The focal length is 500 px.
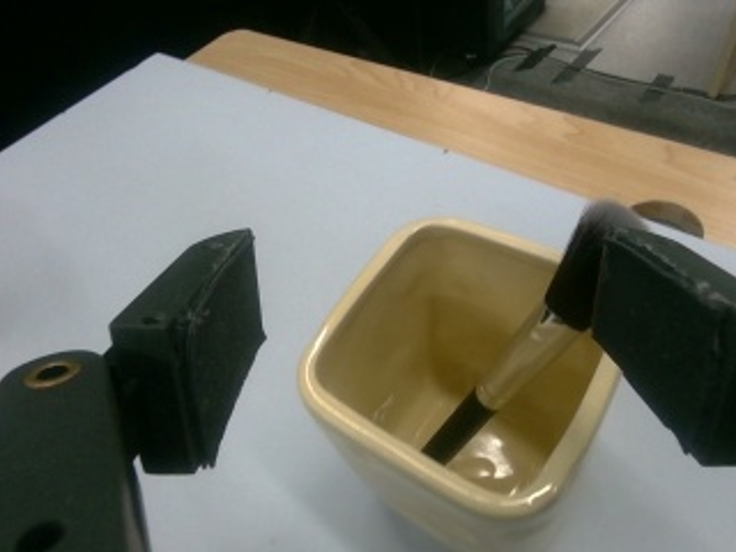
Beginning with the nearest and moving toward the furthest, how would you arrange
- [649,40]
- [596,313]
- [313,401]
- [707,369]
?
[707,369] → [596,313] → [313,401] → [649,40]

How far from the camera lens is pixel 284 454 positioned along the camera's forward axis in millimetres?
253

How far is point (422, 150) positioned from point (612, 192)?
0.454 ft

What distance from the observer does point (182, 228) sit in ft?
1.246

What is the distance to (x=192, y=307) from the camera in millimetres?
75

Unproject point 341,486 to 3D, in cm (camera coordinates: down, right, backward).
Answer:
(9.9, -1.2, -23.7)

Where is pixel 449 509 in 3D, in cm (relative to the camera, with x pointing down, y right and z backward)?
(6.0, 2.1, -12.8)

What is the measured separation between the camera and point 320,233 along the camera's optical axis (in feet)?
1.133

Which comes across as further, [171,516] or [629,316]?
[171,516]

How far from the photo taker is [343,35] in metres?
1.536

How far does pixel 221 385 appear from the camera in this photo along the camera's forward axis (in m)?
0.085

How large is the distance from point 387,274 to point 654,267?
99 mm

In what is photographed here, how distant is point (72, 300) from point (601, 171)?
0.386m

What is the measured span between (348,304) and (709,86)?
5.286ft

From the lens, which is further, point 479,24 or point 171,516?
point 479,24

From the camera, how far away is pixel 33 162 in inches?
19.04

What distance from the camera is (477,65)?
5.208ft

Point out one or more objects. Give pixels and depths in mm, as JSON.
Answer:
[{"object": "cream cup", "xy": [458, 380], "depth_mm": 244}, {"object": "makeup brush", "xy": [516, 371], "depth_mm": 159}]
